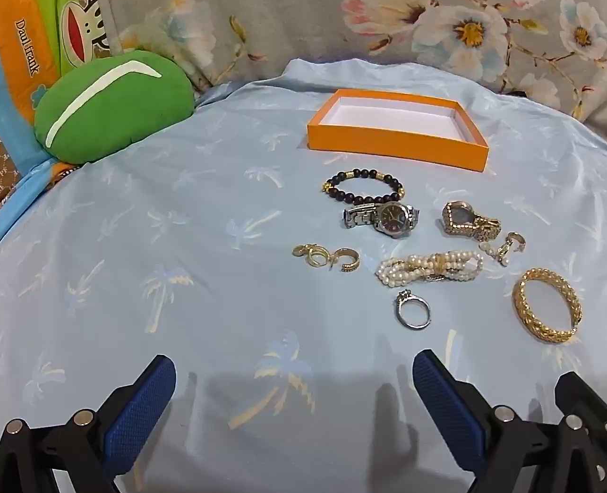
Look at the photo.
estimated depth of the spot at pixel column 279, row 123 = 40.3 centimetres.
the spot at pixel column 279, row 123 / the spot at pixel column 452, row 61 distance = 41.0 centimetres.
the spot at pixel column 409, row 284 range from camera = 16.8 centimetres.
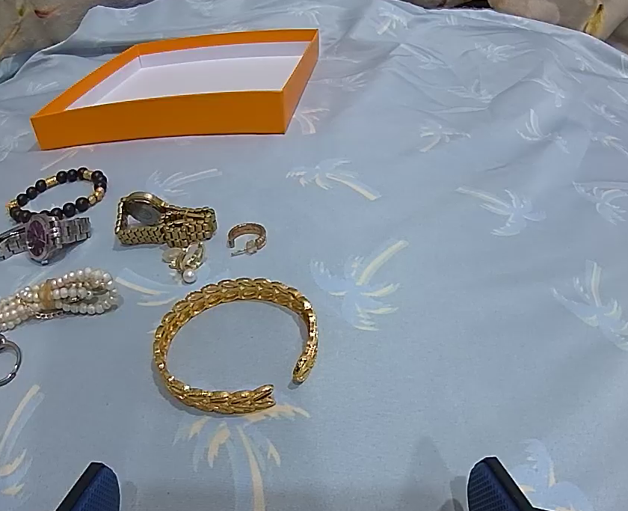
estimated depth of the spot at pixel column 139, row 105 = 29.4 centimetres.
the spot at pixel column 79, row 382 / the spot at pixel column 26, row 434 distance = 2.8 centimetres.
the spot at pixel column 531, row 153 range from camera = 28.5 centimetres.
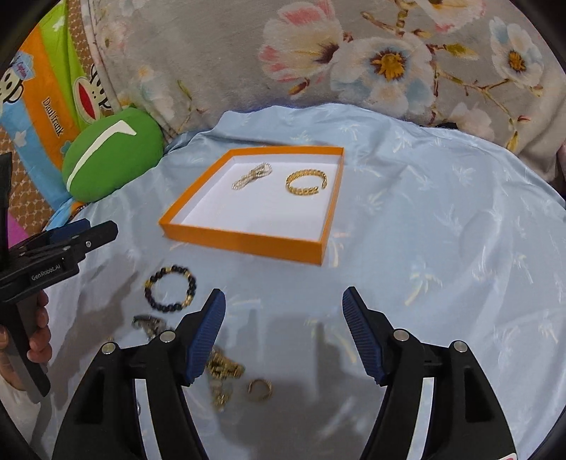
estimated depth of the spot at pixel column 227, row 296 = 19.3 centimetres.
the spot at pixel column 247, row 198 / the spot at pixel column 338, row 129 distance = 20.8 centimetres.
the spot at pixel column 370, row 244 range from camera = 21.1 centimetres.
